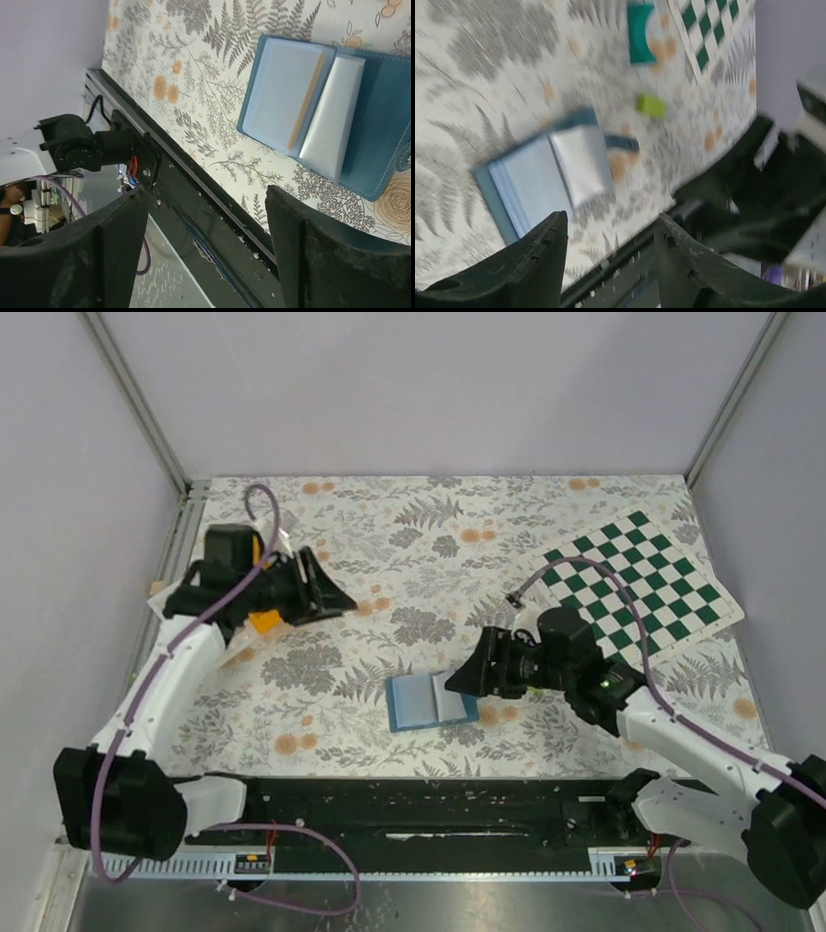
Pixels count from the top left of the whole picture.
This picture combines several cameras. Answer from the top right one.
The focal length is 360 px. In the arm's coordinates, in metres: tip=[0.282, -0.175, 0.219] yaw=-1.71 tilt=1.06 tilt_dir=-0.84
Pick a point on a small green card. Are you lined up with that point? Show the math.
Small green card: at (651, 105)
Spot straight below the gripper: (417, 173)
Error right in the picture: about 0.296 m
Error up in the picture: about 0.064 m
Picture right, in the arm's axes = (cos(yaw), sin(yaw)) = (cos(-1.71), sin(-1.71)) = (-0.139, -0.990)
Picture up, in the arm's axes = (-sin(yaw), cos(yaw)) = (0.990, -0.139)
Move = error right * picture right + error up * picture up = 0.296 * (-0.139, -0.990) + 0.064 * (0.990, -0.139) = (0.022, -0.302) m
New position = tip + move = (0.282, -0.175) + (0.022, -0.302) = (0.304, -0.477) m
Length of the move = sqrt(0.022^2 + (-0.302)^2) = 0.303 m
Lined up (within 0.02 m)? 0.303 >= 0.02, so no
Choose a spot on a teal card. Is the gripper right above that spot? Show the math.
Teal card: at (641, 31)
Spot straight below the gripper: (417, 173)
Error right in the picture: about 0.272 m
Error up in the picture: about 0.155 m
Picture right, in the arm's axes = (cos(yaw), sin(yaw)) = (cos(-1.71), sin(-1.71)) = (-0.139, -0.990)
Picture up, in the arm's axes = (-sin(yaw), cos(yaw)) = (0.990, -0.139)
Move = error right * picture right + error up * picture up = 0.272 * (-0.139, -0.990) + 0.155 * (0.990, -0.139) = (0.116, -0.291) m
New position = tip + move = (0.282, -0.175) + (0.116, -0.291) = (0.398, -0.466) m
Length of the move = sqrt(0.116^2 + (-0.291)^2) = 0.313 m
Lined up (within 0.02 m)? 0.313 >= 0.02, so no
